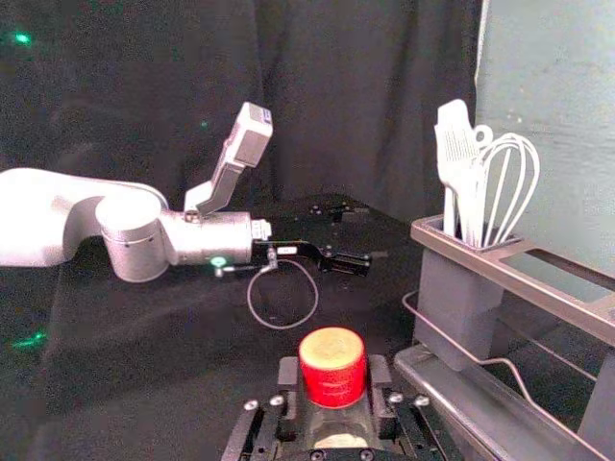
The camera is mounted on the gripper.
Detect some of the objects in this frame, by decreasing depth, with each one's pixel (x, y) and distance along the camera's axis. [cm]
- gray utensil holder rack: [462, 287], 30.3 cm
- white spatula: [457, 150], 29.6 cm

